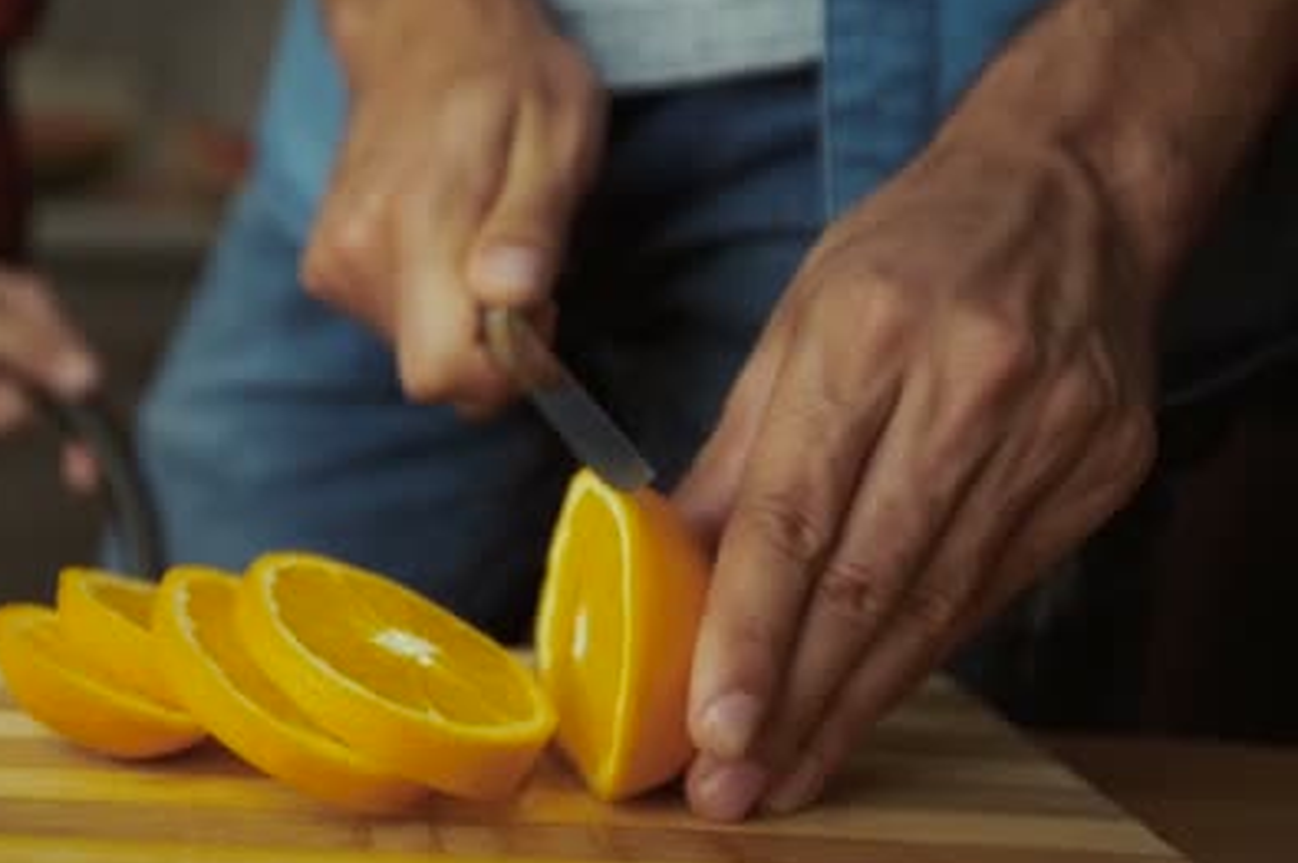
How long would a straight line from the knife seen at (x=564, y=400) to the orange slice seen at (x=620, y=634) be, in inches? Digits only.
2.9
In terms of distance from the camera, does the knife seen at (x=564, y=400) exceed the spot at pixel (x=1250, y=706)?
no
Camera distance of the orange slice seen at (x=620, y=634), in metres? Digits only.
0.786
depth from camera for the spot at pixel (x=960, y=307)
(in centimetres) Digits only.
81.2
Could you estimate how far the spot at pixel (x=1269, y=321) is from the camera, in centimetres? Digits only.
101.6
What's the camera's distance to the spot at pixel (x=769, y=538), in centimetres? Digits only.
78.2
